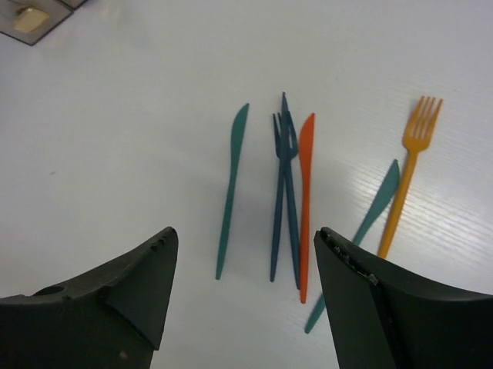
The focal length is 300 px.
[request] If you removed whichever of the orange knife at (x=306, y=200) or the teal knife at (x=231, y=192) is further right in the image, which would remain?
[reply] the teal knife
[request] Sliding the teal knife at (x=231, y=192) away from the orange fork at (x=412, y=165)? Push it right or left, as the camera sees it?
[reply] left
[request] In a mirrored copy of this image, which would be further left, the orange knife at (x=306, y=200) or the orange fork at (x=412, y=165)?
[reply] the orange fork
